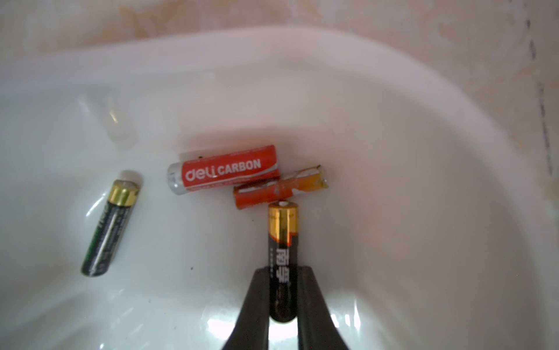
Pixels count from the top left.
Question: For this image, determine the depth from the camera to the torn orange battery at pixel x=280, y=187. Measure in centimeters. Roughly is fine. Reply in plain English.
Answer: Relative to the camera, the torn orange battery at pixel x=280, y=187 sits at a depth of 9 cm.

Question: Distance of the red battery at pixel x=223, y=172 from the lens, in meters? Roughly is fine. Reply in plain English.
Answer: The red battery at pixel x=223, y=172 is at a depth of 0.09 m.

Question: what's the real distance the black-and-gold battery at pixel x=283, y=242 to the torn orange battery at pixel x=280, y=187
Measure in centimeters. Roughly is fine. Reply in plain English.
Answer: The real-world distance between the black-and-gold battery at pixel x=283, y=242 and the torn orange battery at pixel x=280, y=187 is approximately 2 cm.

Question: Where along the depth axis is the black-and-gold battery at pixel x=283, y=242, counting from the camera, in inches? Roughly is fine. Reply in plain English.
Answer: The estimated depth of the black-and-gold battery at pixel x=283, y=242 from the camera is 3 in.

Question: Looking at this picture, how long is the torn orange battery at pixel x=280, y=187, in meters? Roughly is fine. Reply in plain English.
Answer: The span of the torn orange battery at pixel x=280, y=187 along its longest direction is 0.04 m.

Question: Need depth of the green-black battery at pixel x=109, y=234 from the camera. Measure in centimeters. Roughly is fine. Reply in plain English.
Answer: The camera sees the green-black battery at pixel x=109, y=234 at a depth of 9 cm.

